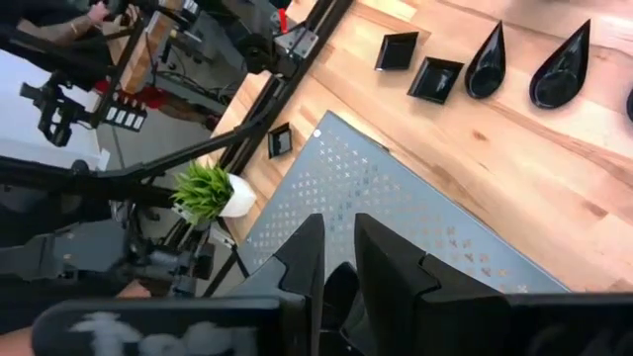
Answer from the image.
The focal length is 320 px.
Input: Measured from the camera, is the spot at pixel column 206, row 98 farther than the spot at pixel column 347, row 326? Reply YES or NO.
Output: YES.
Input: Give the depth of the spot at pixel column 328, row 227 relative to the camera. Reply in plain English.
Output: Along the camera's viewing axis, the spot at pixel column 328, row 227 is 35.1 cm out.
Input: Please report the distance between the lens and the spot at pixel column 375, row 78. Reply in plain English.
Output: The distance between the lens and the spot at pixel column 375, row 78 is 54.5 cm.
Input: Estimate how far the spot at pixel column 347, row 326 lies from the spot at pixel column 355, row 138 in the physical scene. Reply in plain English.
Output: The straight-line distance between the spot at pixel column 355, row 138 and the spot at pixel column 347, row 326 is 18.9 cm.
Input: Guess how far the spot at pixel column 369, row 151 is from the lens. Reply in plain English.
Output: The spot at pixel column 369, row 151 is at a depth of 33.6 cm.
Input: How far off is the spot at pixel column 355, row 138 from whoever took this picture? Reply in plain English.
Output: The distance between the lens and the spot at pixel column 355, row 138 is 35.2 cm.
